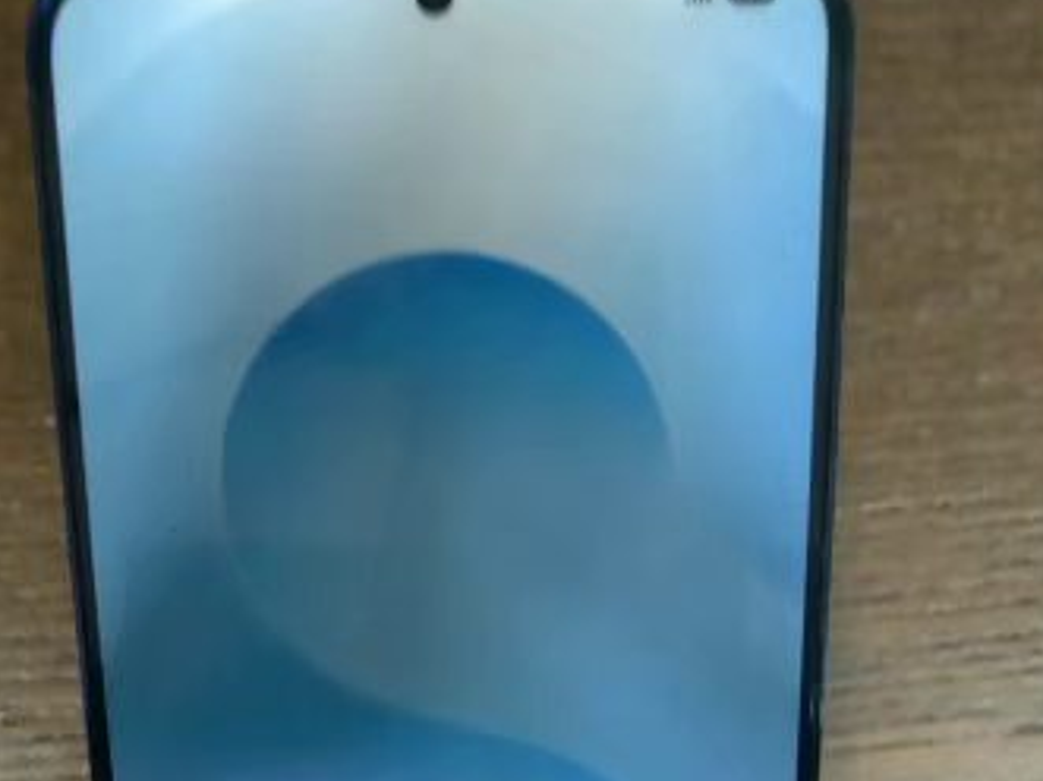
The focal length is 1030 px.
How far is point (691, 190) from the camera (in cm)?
10.0
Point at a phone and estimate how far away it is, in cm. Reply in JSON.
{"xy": [449, 203], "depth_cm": 9.9}
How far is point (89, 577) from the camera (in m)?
0.11
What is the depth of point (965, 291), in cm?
10.7
